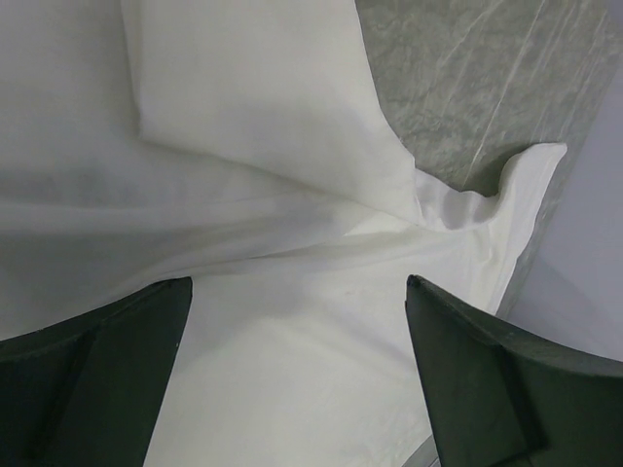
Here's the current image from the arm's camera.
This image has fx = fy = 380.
<question>How far is the white cloth seen at (x=243, y=97) from me, looking through this camera?</question>
<answer>approximately 13.5cm</answer>
<question>Say the depth of pixel (x=54, y=269).</question>
<answer>approximately 11.8cm</answer>
<question>depth from camera for pixel (x=232, y=162)</question>
<answer>approximately 14.6cm</answer>
<question>How far does the camera sit from pixel (x=420, y=20)?</question>
<answer>approximately 19.2cm</answer>
<question>If I'm looking through this camera, how far away is pixel (x=455, y=165)?</question>
<answer>approximately 28.1cm</answer>
